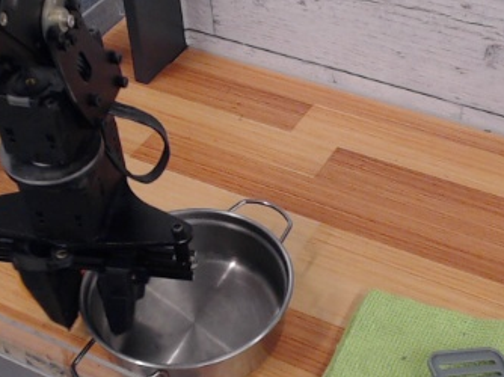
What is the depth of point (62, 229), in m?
0.38
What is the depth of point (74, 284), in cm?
44.2
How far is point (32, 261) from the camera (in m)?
0.40
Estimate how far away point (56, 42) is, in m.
0.31
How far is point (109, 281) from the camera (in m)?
0.40
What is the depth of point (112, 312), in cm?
42.1
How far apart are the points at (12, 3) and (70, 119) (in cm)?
6.7
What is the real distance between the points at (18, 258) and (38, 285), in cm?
1.7
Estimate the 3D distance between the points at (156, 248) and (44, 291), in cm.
5.5
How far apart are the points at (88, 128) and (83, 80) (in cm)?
2.5
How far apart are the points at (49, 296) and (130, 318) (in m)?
0.04
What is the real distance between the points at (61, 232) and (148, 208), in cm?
3.9
